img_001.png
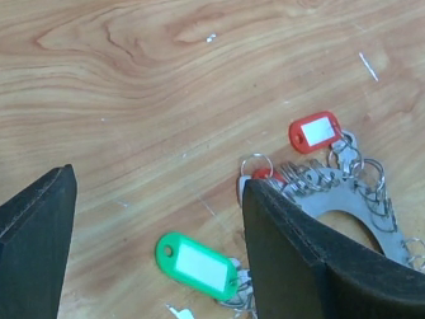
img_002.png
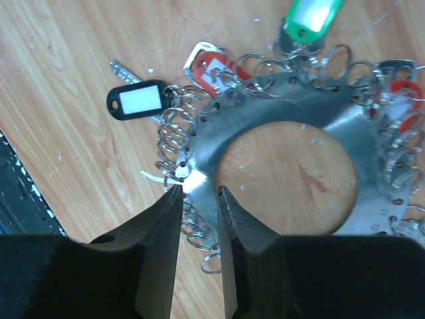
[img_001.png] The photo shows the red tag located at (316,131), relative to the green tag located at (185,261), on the right.
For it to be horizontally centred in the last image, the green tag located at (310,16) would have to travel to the left.
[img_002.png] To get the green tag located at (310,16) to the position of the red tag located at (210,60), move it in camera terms 5.1 centimeters to the left, 1.5 centimeters down and 2.1 centimeters forward.
